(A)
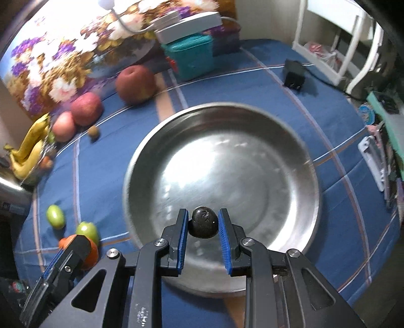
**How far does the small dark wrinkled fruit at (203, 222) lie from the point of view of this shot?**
11.7 centimetres.

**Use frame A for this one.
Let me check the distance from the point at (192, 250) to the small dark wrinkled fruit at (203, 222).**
7.1 centimetres.

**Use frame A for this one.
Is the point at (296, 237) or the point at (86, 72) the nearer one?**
The point at (296, 237).

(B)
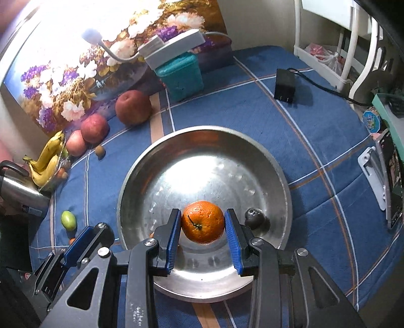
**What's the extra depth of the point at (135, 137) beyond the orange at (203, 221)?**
17.6 centimetres.

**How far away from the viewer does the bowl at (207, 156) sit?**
22.8 centimetres.

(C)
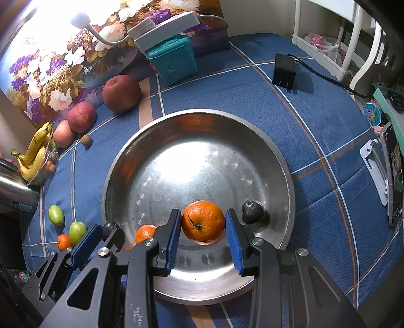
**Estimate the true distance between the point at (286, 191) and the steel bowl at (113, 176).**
21.2 centimetres.

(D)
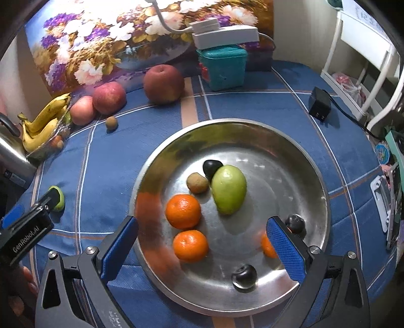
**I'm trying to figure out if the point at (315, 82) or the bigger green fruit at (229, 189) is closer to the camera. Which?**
The bigger green fruit at (229, 189).

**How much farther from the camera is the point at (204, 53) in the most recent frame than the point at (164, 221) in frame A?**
2.7 centimetres.

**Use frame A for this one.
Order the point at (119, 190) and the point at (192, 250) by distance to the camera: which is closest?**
The point at (192, 250).

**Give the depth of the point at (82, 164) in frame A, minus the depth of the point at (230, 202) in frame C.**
5.2 centimetres.

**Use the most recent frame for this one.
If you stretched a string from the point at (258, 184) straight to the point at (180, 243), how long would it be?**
11.5 centimetres.

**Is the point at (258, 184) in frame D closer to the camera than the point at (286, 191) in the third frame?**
No.

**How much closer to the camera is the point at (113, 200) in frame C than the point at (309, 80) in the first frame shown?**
5.6 centimetres.

